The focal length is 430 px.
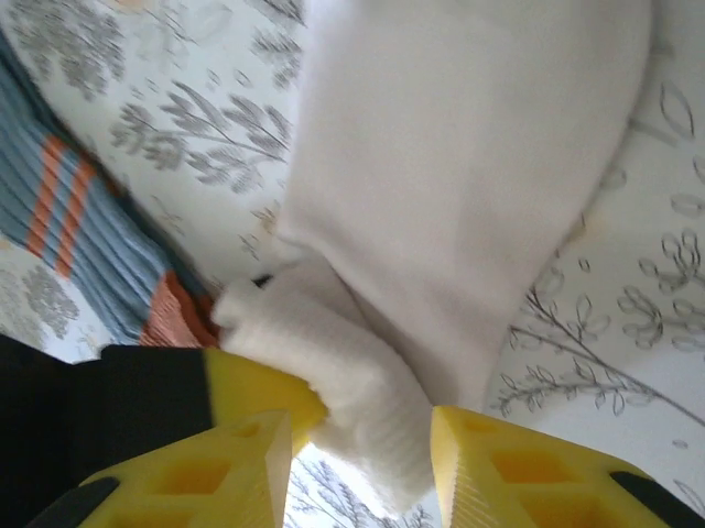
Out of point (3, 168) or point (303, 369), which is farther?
point (3, 168)

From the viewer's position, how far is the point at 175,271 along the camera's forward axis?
187mm

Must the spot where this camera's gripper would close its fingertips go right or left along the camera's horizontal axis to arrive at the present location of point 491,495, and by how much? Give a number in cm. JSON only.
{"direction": "right", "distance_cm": 1.7}

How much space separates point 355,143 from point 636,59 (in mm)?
70

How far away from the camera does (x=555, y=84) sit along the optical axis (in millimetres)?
95

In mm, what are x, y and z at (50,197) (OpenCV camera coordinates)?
(-153, -33, 213)

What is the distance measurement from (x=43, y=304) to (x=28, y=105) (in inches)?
6.24

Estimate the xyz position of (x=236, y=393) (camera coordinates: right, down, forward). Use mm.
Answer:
(-34, 37, 122)

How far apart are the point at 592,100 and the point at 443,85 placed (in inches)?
1.36

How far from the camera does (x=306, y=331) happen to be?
12.6cm

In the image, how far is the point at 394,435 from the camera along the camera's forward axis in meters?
0.125

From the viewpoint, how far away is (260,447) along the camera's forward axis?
0.073m

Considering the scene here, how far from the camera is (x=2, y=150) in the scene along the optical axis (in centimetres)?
21.8

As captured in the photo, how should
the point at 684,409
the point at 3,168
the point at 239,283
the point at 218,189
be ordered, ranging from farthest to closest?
the point at 3,168 > the point at 218,189 > the point at 239,283 > the point at 684,409

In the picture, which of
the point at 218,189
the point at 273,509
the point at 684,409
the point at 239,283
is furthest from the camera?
the point at 218,189

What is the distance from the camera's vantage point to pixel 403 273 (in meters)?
0.134

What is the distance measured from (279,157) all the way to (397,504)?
116mm

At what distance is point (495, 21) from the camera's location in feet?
0.319

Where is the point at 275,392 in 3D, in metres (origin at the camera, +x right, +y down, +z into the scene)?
(-0.023, 0.038, 0.126)

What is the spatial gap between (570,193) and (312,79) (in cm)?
7.8

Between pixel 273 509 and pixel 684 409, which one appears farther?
pixel 684 409

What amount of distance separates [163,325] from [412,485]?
0.130 meters

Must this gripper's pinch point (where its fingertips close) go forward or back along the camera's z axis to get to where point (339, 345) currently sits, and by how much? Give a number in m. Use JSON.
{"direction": "forward", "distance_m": 0.032}

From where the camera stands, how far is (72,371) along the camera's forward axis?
0.132 metres

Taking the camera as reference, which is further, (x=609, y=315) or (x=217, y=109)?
(x=217, y=109)

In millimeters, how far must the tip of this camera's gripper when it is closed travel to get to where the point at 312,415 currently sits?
43

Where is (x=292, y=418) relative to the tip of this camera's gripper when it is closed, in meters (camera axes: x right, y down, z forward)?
(-0.020, 0.010, 0.034)
